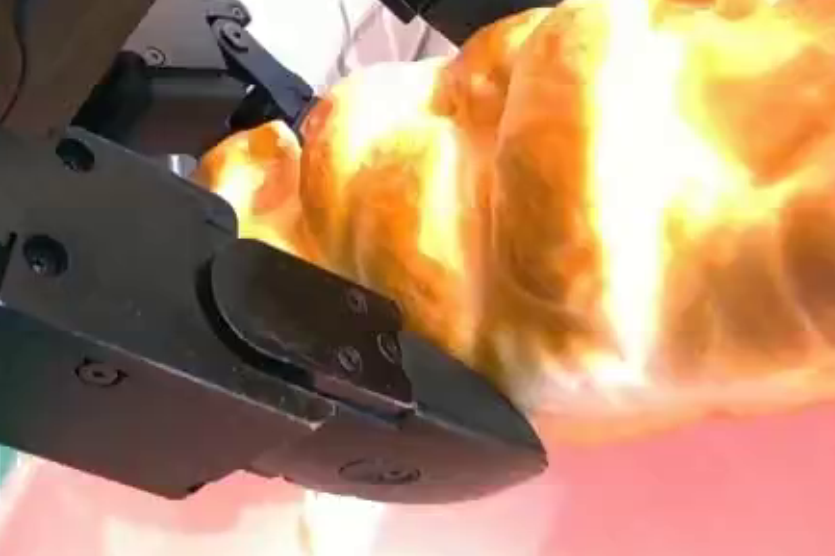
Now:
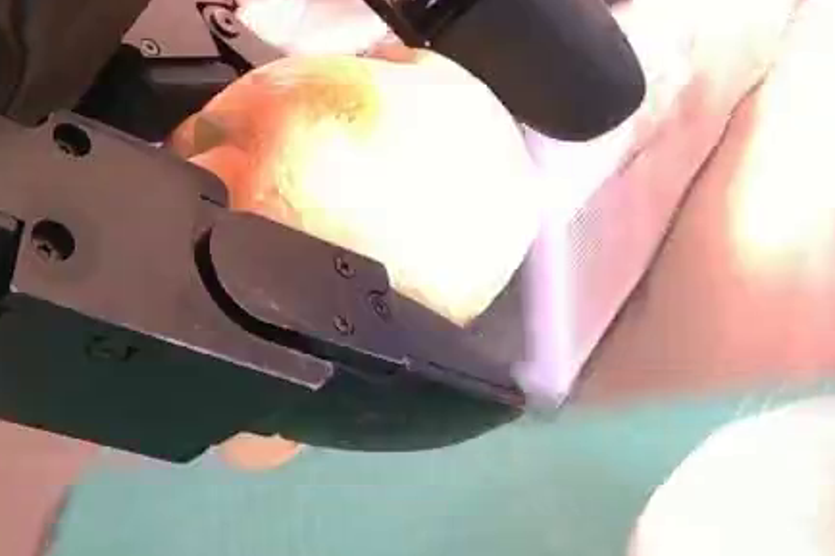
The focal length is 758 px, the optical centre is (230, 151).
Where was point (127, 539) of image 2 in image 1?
out of view
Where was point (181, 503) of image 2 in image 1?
out of view
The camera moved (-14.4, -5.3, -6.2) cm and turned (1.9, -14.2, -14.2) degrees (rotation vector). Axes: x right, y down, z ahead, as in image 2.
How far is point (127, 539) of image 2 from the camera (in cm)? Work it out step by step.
Same point in image 1: out of view, so can't triangulate
Depth ≈ 39.9 cm
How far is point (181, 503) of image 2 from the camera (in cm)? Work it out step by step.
Same point in image 1: out of view, so can't triangulate
Depth ≈ 42.1 cm
